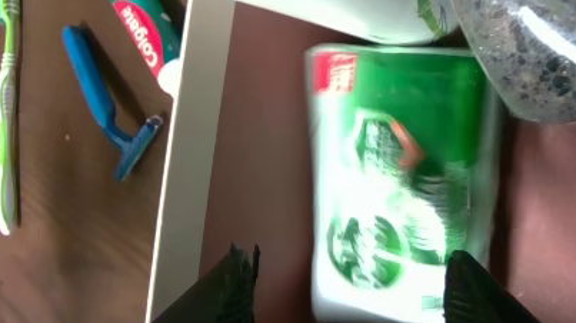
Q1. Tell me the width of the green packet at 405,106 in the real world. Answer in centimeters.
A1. 5.7 cm

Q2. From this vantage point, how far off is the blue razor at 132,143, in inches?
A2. 9.7 in

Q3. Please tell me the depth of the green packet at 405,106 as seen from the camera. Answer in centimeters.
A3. 13.0 cm

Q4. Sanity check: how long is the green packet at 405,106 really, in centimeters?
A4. 8.1 cm

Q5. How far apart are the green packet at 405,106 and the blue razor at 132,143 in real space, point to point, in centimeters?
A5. 17.7 cm

